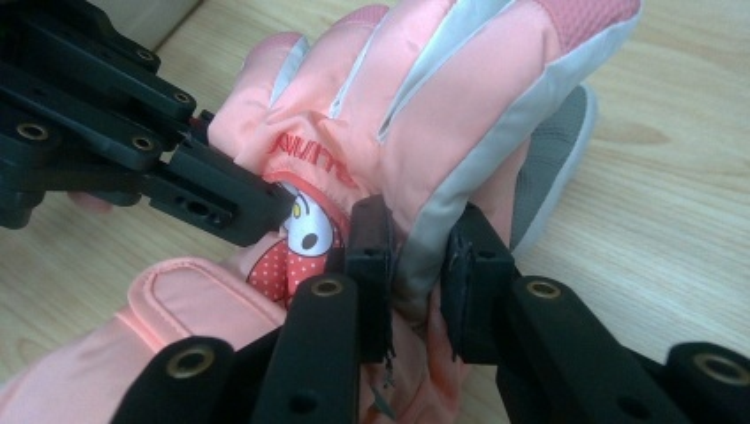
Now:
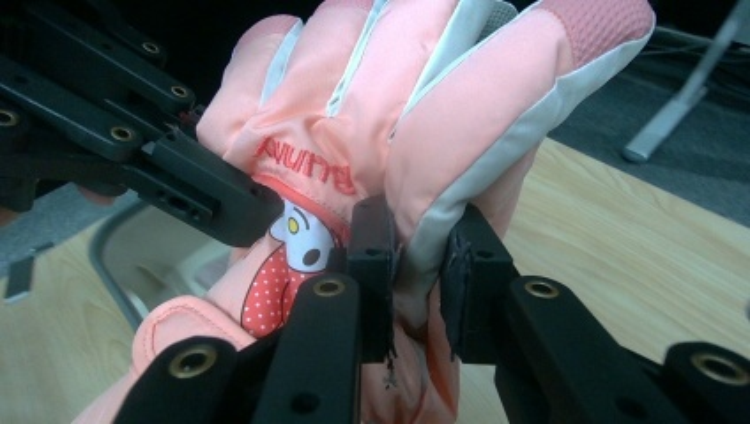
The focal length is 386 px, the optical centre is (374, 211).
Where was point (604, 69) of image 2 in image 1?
moved
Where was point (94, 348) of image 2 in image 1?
out of view
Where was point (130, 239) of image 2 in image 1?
out of view
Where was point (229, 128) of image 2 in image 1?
moved
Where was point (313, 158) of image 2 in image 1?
moved
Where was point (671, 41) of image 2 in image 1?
out of view
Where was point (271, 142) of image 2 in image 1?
moved
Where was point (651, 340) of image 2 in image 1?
out of view
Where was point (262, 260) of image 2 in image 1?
moved
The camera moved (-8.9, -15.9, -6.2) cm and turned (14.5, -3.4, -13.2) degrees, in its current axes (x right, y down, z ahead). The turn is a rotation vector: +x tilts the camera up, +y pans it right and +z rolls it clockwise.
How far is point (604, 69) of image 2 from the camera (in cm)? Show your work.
Match in image 1: it moved, so can't triangulate
Depth by eye ~ 7.7 cm
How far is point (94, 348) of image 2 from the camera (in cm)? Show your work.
Match in image 1: out of view, so can't triangulate
Depth by eye ~ 33.1 cm
